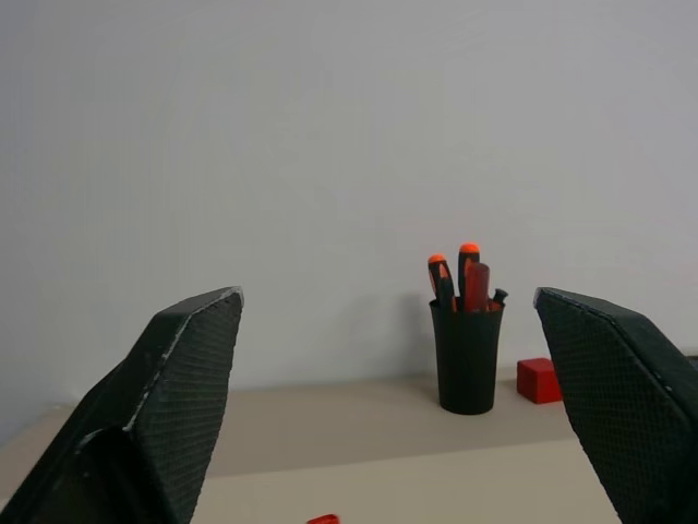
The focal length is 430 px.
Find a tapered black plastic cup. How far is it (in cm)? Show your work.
Location: (476, 395)
Endpoints: (438, 356), (496, 362)
Size in the image = sqrt((496 - 438)^2 + (362 - 356)^2) = 58 px
True size ≈ 6.5 cm
Depth = focal length * true size / size in the image = 430 * 6.5 / 58 = 48.2 cm
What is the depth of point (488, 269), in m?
0.463
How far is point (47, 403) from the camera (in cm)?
53.5
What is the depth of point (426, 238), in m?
0.592
